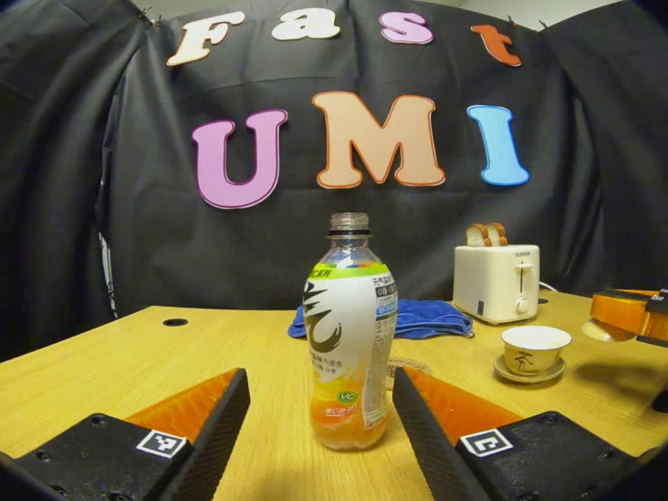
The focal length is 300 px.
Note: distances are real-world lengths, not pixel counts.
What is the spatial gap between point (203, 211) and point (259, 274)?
0.254m

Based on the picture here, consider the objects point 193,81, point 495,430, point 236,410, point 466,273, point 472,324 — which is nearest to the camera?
point 495,430

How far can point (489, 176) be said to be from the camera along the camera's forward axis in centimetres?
74.6

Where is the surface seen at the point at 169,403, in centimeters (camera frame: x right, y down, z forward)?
(-6.8, 7.4, 9.3)

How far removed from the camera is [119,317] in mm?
627

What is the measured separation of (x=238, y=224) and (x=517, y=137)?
0.905m

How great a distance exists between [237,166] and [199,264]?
32.2 centimetres

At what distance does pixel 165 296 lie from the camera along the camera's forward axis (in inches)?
27.23

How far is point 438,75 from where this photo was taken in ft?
2.521

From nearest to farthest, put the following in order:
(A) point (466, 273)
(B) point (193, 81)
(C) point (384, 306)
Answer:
(C) point (384, 306)
(A) point (466, 273)
(B) point (193, 81)

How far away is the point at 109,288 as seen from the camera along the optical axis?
24.16 inches

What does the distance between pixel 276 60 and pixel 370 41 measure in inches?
14.44

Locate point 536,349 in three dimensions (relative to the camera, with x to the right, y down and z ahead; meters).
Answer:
(0.198, 0.110, 0.221)

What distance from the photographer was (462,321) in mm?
453

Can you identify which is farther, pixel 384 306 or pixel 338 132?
pixel 338 132

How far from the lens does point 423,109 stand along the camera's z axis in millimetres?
747

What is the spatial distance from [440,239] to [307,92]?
613 mm

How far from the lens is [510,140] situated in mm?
733

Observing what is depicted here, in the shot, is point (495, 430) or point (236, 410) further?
point (236, 410)

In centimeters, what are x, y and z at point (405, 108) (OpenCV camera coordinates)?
(21.5, -47.2, 74.7)

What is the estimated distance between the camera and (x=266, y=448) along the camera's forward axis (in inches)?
7.12

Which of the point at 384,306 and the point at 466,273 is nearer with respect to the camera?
the point at 384,306

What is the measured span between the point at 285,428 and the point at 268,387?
8.9 cm
